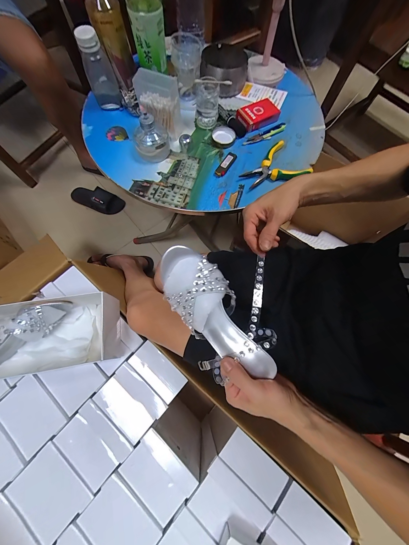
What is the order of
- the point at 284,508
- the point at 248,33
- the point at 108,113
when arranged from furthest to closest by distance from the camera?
the point at 248,33, the point at 108,113, the point at 284,508

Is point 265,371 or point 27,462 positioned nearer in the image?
point 265,371

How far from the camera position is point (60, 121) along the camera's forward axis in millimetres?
846

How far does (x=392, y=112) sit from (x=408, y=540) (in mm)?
2168

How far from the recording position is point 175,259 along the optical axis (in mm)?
289

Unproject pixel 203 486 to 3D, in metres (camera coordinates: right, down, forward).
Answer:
(-0.002, 0.424, 0.409)

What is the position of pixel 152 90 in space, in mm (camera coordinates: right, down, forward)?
(-103, -359, 407)

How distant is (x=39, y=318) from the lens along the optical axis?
1.381ft

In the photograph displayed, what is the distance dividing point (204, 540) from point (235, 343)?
41.8 centimetres

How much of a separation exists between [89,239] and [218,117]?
0.729 metres

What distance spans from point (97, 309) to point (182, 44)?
69.3cm

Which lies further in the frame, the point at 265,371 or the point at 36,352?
the point at 36,352

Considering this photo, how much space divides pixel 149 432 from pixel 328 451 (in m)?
0.356

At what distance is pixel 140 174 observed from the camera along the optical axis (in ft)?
1.446

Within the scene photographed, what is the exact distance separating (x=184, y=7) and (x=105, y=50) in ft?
0.754

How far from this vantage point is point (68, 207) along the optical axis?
0.934 m

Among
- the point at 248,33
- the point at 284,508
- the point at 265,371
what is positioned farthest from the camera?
the point at 248,33

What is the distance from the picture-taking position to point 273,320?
403mm

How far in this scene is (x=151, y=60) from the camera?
44.8 cm

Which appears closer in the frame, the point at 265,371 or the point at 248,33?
the point at 265,371

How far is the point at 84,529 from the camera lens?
38.8 cm

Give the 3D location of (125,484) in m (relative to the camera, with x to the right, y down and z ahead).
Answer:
(-0.159, 0.428, 0.416)

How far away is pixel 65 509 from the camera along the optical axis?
39.8cm
